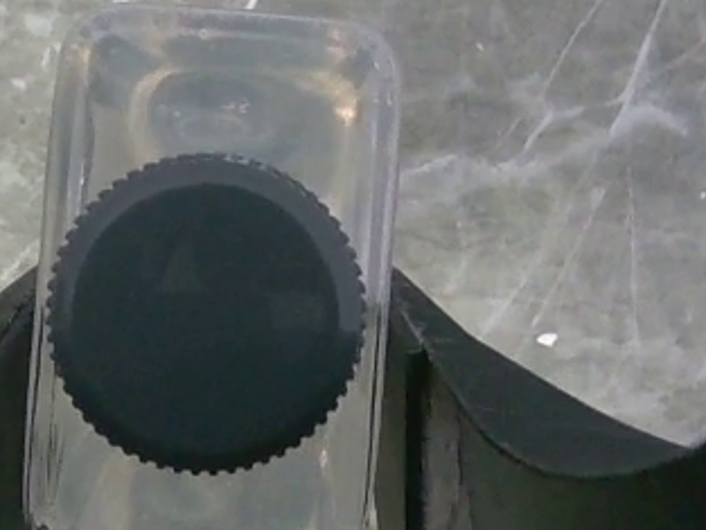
How far does the camera sit from the point at (531, 1)? Round it.
Roughly 11 inches.
Where along the depth axis is the point at (612, 235), counting from the camera? Round it.
It's roughly 11 inches from the lens.
Find the real distance, not the image one, between the point at (283, 350) and the point at (612, 235). Round it.
That's roughly 8 inches.
Looking at this photo, what's the depth of the point at (181, 242)? Round it.
Looks like 4 inches.
